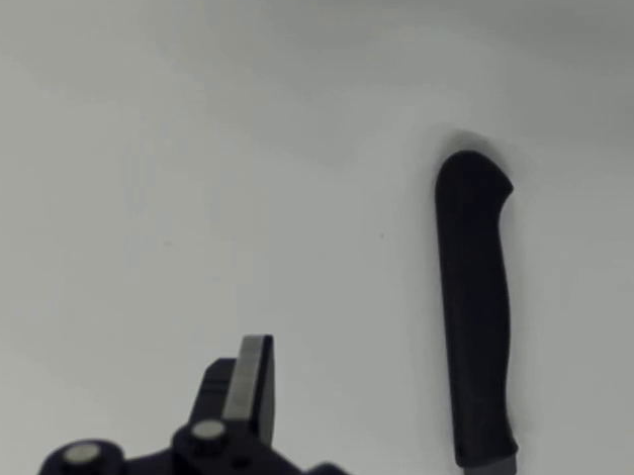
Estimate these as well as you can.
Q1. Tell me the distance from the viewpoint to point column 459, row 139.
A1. 8.8 inches

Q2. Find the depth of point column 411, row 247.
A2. 8.9 inches

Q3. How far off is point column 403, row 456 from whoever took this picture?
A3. 9.1 inches

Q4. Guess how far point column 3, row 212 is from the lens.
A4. 8.9 inches

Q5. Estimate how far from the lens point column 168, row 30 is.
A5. 8.7 inches

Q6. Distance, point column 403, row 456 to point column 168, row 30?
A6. 6.2 inches

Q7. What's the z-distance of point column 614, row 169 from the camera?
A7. 8.8 inches

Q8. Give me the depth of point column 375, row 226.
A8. 8.9 inches

